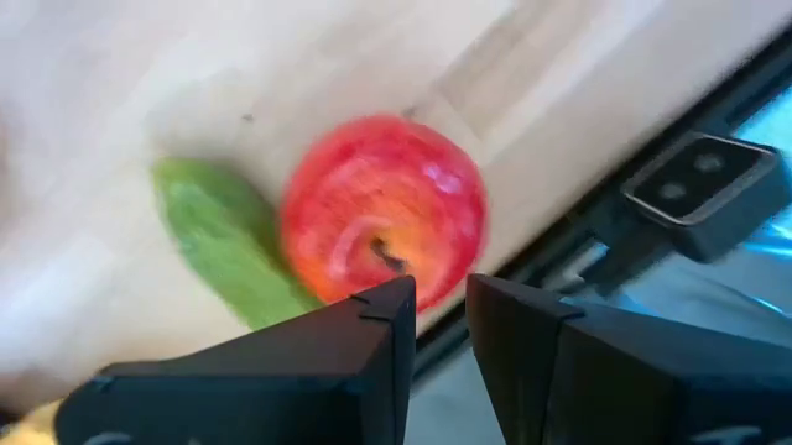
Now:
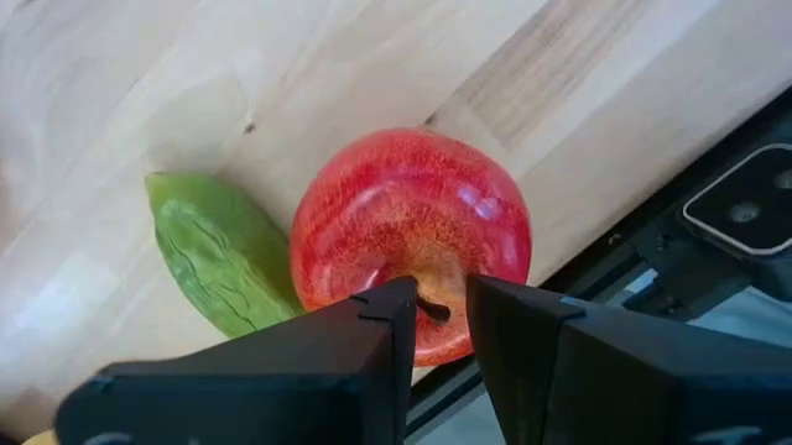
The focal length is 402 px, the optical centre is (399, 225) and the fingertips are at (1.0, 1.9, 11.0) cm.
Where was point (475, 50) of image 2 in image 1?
[449, 48]
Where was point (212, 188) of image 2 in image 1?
[214, 173]
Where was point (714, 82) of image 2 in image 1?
[653, 81]
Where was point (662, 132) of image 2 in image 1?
[611, 124]
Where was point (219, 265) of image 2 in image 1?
[222, 240]
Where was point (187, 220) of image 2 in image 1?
[193, 202]
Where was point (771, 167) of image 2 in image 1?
[692, 154]
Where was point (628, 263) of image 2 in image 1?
[581, 238]
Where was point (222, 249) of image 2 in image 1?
[224, 226]
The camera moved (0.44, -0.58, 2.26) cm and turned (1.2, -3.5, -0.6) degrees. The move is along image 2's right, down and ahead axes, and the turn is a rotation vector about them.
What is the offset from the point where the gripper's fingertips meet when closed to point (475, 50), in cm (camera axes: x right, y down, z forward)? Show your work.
Match in image 1: (449, 48)
Lens distortion: small
Without the rotation = (449, 48) rotated by (-1.2, 3.5, 0.6) degrees = (475, 57)
Shift in y = 57 - 50 = 7 px, too small to triangulate
Depth by eye ≈ 16.6 cm
Right of the camera = (x - centre x) × depth / focal length = (475 - 399) × 16.6 / 402 = 3.1 cm
Down from the camera = (y - centre y) × depth / focal length = (50 - 225) × 16.6 / 402 = -7.2 cm
Offset = (right, down, depth) - fingertips = (3.1, -7.2, 16.6) - (1.0, 1.9, 11.0) = (2.1, -9.1, 5.6) cm
Between the fingers? no
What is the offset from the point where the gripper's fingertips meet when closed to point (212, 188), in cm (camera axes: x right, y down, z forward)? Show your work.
Match in image 1: (214, 173)
Lens distortion: small
Without the rotation = (214, 173) rotated by (-1.2, 3.5, 0.6) degrees = (244, 181)
Shift in x = 244 - 212 = 32 px
Pixels from centre = 244 - 399 = -155 px
Depth = (focal length × move right - pixels from centre × move ahead) / shift = (402 × 0.44 - (-155) × 2.26) / 32 = (176.88 - (-350.3)) / 32 = 527.18 / 32 = 16.5 cm
Right of the camera = (x - centre x) × depth / focal length = (212 - 399) × 16.5 / 402 = -7.7 cm
Down from the camera = (y - centre y) × depth / focal length = (188 - 225) × 16.5 / 402 = -1.5 cm
Offset = (right, down, depth) - fingertips = (-7.7, -1.5, 16.5) - (1.0, 1.9, 11.0) = (-8.7, -3.4, 5.5) cm
Between the fingers? no
